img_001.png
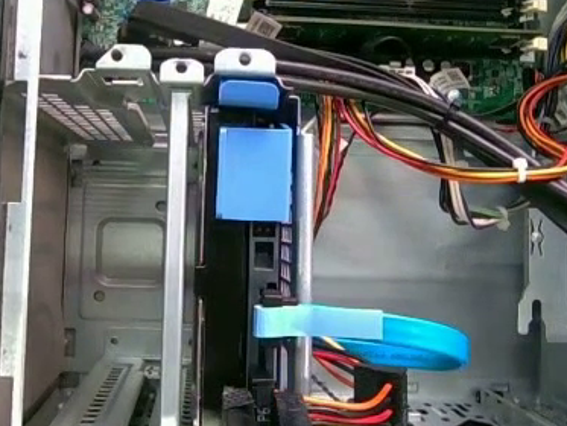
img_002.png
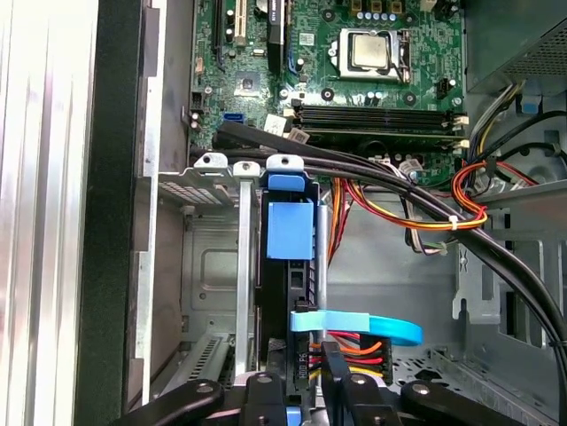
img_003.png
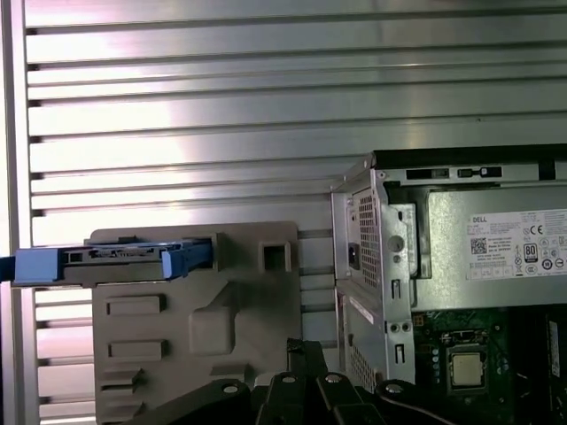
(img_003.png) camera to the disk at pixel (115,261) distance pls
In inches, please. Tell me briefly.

Around 8.7 inches.

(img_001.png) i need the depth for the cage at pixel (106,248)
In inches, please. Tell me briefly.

Depth: 12.2 inches.

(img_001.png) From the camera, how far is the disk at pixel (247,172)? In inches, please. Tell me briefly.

The disk at pixel (247,172) sits about 6.6 inches away.

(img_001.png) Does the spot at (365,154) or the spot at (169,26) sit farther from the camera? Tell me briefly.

The spot at (365,154) sits farther back.

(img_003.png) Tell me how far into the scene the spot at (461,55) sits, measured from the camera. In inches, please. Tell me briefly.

About 15.4 inches.

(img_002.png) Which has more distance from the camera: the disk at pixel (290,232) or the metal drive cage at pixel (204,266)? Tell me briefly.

The metal drive cage is further.

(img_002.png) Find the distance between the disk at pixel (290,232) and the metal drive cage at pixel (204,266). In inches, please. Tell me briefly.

approx 6.7 inches

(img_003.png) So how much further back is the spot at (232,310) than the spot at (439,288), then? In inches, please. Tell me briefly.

1.8 inches, approximately.

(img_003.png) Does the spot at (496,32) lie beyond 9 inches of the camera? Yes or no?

yes

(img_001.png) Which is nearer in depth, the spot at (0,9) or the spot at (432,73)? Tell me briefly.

The spot at (0,9) is closer.

